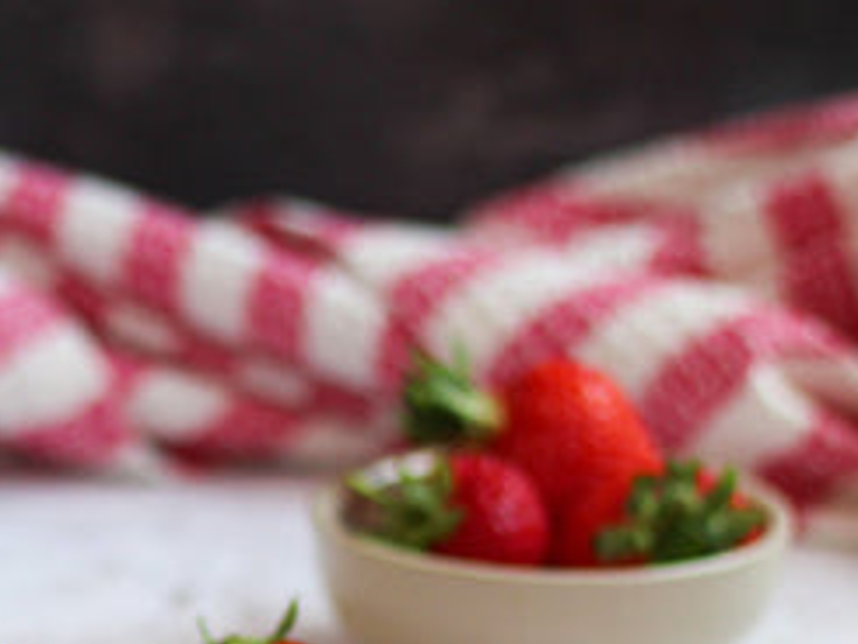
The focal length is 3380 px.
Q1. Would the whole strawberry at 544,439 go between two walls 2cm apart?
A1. No

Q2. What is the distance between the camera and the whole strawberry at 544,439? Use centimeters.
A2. 75.1cm

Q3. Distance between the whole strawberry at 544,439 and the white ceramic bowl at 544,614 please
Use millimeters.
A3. 48mm

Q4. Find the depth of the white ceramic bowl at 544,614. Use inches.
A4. 28.5in

